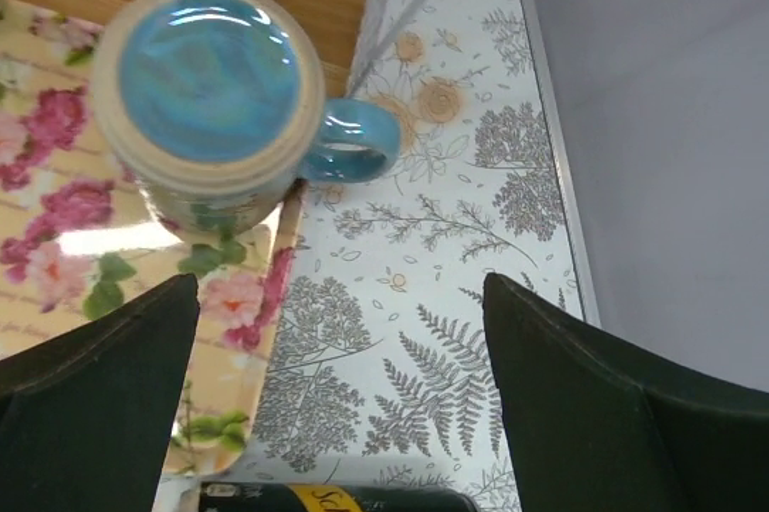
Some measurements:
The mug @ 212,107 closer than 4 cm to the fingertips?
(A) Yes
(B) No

(B)

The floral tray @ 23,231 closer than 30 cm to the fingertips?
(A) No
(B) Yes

(B)

